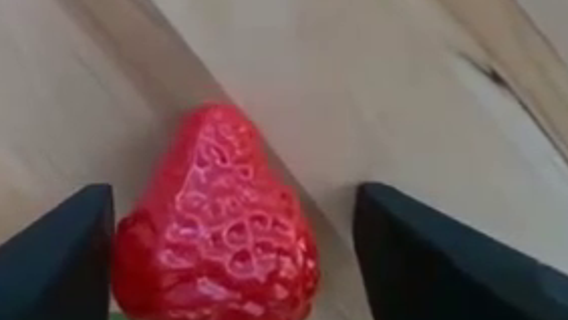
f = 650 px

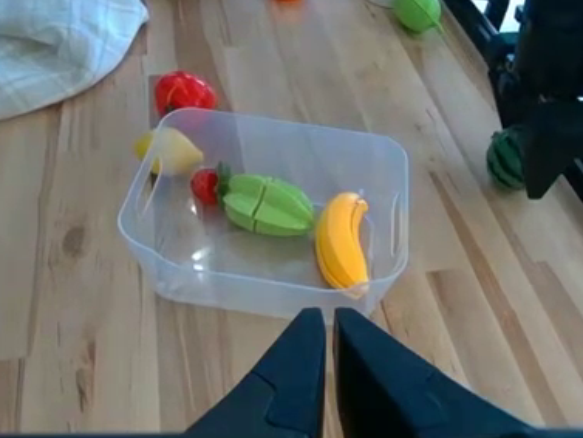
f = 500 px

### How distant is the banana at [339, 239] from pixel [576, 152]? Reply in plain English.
The distance is about 0.210 meters.

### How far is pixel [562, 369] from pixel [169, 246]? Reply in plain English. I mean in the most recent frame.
About 0.329 meters apart.

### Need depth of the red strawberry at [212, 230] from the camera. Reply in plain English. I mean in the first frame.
0.094 meters from the camera.

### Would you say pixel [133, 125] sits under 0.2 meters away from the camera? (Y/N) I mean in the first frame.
Y.

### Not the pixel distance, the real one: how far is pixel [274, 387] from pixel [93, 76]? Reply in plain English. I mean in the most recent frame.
Close to 0.545 meters.

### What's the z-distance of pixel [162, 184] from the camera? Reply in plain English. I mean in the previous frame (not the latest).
Close to 0.099 meters.

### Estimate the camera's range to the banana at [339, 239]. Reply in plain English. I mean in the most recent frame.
About 0.402 meters.

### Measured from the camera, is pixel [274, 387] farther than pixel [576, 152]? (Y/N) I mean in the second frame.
N.

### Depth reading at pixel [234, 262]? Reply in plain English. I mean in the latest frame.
Roughly 0.420 meters from the viewpoint.

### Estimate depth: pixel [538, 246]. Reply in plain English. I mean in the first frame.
It's roughly 0.119 meters from the lens.

